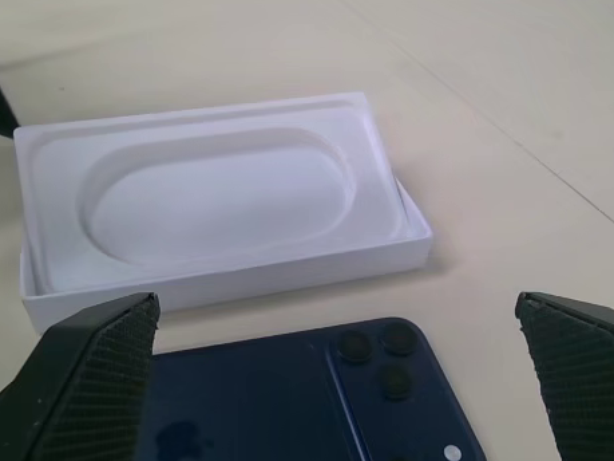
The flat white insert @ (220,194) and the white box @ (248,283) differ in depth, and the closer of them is the white box.
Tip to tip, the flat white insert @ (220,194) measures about 6.6 in.
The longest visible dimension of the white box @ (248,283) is 6.6 in.
